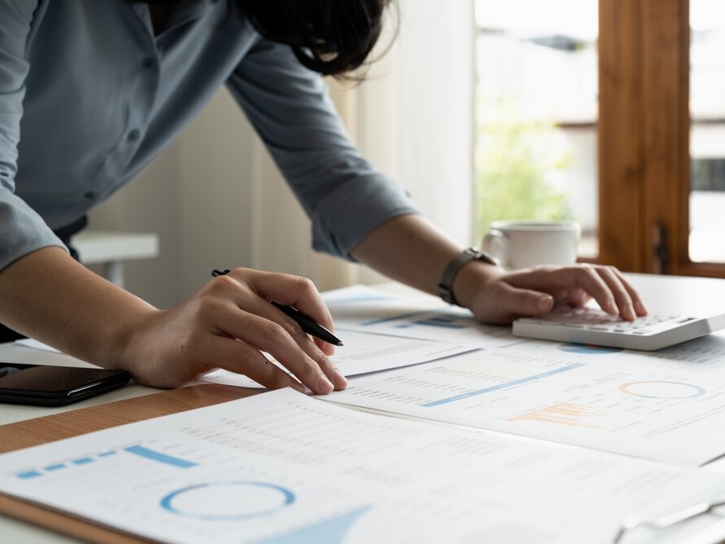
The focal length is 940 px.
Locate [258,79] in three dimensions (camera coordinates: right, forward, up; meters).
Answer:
(-0.15, 1.38, 0.28)

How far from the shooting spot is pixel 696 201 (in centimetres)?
211

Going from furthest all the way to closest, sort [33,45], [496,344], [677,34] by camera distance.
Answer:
1. [677,34]
2. [33,45]
3. [496,344]

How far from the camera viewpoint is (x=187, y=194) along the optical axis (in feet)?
9.02

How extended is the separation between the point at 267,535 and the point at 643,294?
88cm

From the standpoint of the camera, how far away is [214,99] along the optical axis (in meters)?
2.65

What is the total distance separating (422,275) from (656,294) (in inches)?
11.8

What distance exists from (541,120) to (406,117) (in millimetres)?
487

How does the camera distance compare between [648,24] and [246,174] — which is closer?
[648,24]

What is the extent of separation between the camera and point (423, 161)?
2.20 meters

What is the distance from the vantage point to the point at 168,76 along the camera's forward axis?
1.29 meters

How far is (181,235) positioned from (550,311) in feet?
6.31

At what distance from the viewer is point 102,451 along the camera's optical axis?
544 mm

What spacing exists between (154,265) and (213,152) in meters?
0.37

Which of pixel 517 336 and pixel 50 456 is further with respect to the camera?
pixel 517 336

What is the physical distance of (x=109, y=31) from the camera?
1136 millimetres

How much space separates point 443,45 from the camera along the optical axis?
2174 millimetres

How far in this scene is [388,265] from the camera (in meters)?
1.22

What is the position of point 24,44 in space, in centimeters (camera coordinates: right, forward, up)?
(-33, 93, 23)

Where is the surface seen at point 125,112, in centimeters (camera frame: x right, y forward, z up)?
(-31, 122, 21)

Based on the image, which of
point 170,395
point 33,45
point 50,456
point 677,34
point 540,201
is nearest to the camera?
point 50,456

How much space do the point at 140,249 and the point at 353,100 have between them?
614 mm

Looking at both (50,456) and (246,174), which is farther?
(246,174)
